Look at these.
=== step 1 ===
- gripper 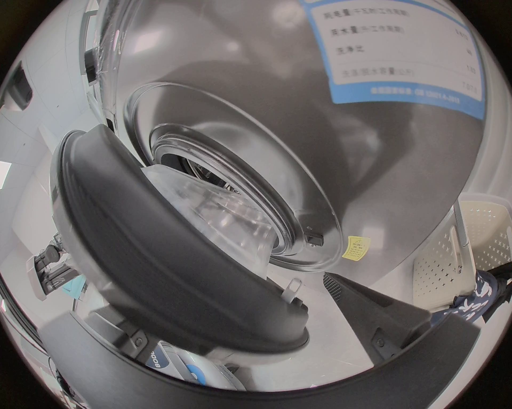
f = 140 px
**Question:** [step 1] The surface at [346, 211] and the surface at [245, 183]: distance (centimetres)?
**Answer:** 9.1 cm

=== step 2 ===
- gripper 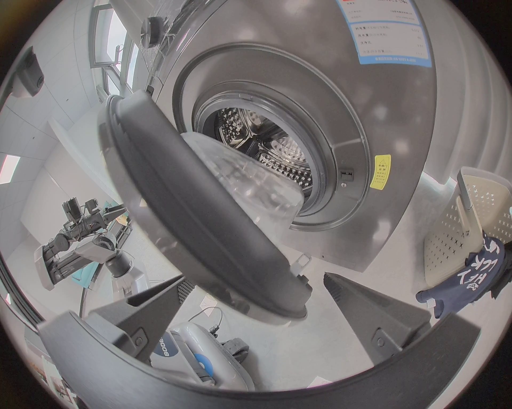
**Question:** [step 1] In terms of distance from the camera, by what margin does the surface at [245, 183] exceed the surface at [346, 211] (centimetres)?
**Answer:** 4.8 cm

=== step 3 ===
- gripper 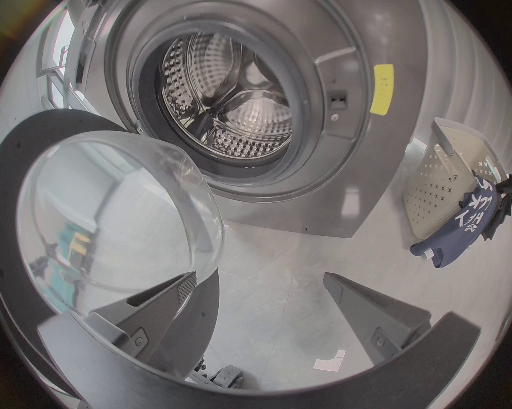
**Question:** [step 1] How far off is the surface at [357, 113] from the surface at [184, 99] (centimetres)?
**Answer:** 11.4 cm

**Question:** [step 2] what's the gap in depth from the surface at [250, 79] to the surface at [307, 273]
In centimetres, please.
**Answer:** 39.0 cm

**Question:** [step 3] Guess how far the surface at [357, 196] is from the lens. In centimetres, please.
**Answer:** 23.0 cm

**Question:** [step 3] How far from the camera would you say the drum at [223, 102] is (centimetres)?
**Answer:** 43.3 cm

